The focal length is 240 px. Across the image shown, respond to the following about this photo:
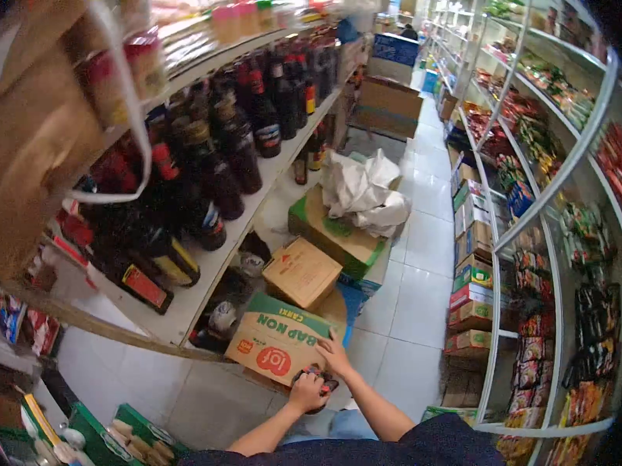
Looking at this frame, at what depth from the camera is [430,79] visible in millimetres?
2477

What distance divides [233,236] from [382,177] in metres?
0.52

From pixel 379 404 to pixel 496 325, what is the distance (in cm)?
81.2

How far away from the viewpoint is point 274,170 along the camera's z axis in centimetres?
68.1

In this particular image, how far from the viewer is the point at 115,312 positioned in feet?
1.40

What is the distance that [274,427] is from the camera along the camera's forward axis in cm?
37.3

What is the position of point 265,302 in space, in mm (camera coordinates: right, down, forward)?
(-137, 209, 691)

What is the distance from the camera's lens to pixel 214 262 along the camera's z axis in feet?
1.65

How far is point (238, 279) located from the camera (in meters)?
0.78

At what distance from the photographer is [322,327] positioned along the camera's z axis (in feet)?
1.99

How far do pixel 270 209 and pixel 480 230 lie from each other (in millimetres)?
1251

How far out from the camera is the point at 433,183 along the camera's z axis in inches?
88.31

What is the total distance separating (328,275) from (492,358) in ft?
2.73

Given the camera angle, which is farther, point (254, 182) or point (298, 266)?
point (298, 266)

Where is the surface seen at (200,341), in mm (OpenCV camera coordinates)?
(-302, 302, 561)

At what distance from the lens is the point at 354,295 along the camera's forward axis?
34.41 inches

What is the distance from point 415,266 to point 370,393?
128.6 cm

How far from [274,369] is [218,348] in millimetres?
172

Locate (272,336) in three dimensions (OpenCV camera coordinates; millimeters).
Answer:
(-102, 280, 598)
